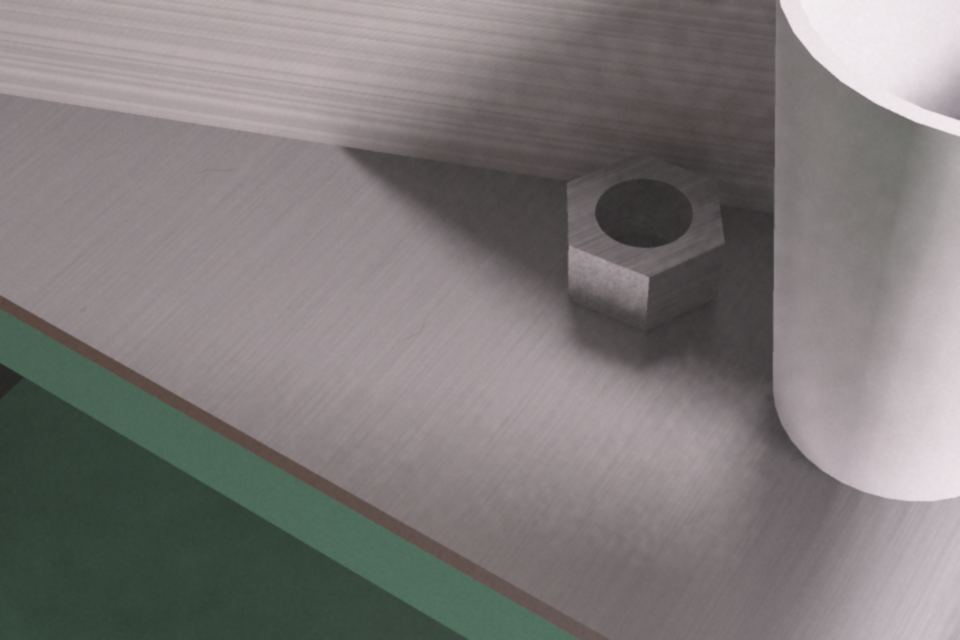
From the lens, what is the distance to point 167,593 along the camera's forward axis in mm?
1002

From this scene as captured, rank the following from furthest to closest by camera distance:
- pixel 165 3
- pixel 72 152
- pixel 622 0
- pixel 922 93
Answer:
pixel 72 152, pixel 165 3, pixel 622 0, pixel 922 93

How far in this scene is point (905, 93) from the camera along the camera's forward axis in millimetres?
267

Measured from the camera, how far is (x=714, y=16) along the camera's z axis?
0.291 meters

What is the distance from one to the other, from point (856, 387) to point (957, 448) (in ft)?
0.077

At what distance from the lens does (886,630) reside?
0.845 ft

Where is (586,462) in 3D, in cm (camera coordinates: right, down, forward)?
(2.1, 2.8, 28.4)

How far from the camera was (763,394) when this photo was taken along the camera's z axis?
29.3 cm

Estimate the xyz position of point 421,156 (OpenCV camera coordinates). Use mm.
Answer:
(-14, -39, 343)

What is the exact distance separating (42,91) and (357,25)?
9.3 cm

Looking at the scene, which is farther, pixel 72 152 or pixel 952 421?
pixel 72 152

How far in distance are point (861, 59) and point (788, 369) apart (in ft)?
0.191

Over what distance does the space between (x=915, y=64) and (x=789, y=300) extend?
0.163 feet

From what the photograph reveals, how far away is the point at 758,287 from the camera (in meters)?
0.312

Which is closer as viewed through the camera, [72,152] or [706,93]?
[706,93]

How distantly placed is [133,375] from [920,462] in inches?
6.26

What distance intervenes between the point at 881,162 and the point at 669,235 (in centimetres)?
11.4

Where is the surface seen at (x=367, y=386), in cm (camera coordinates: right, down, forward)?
(-2.3, 1.4, 29.9)

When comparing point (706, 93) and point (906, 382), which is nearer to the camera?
point (906, 382)

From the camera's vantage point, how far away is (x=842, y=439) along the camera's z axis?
267mm

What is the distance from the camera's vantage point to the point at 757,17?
0.288 meters

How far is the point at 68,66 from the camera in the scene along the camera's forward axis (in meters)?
0.351

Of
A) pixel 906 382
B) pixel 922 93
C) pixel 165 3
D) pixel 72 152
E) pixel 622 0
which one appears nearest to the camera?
pixel 906 382
